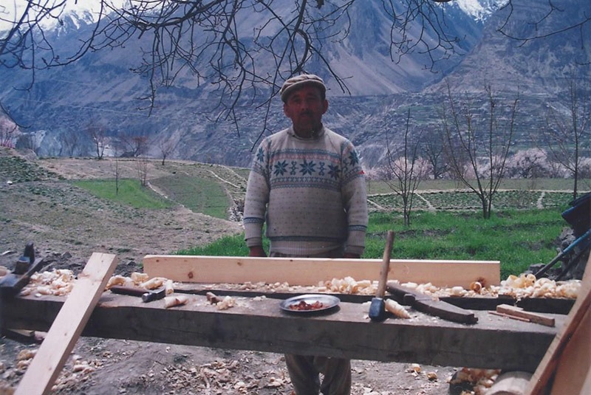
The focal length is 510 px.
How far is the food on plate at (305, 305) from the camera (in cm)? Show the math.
Opposite edges: (288, 305), (323, 305)
Actual size across the line of sight ≈ 14.1 cm
Size in the image = 323 − 288 = 35 px
Distance from the camera = focal length × actual size ÷ size in the image = 510 × 14.1 ÷ 35 = 205.5 cm
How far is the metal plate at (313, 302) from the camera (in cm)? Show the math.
Opposite edges: (280, 303), (339, 303)
Actual size across the line of sight ≈ 24.2 cm
Size in the image = 339 − 280 = 59 px
Distance from the camera = focal length × actual size ÷ size in the image = 510 × 24.2 ÷ 59 = 209.2 cm
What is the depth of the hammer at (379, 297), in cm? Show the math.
Opposite edges: (388, 230), (378, 321)
Actual size across the line of sight ≈ 37.3 cm
Size in the image = √((388 − 378)² + (321 − 230)²) = 92 px
Distance from the camera = focal length × actual size ÷ size in the image = 510 × 37.3 ÷ 92 = 206.8 cm
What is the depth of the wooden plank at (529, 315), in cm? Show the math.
Opposite edges: (496, 307), (555, 322)
Actual size across the line of sight ≈ 22.2 cm
Size in the image = √((555 − 496)² + (322 − 307)²) = 61 px
Distance from the camera = focal length × actual size ÷ size in the image = 510 × 22.2 ÷ 61 = 185.6 cm
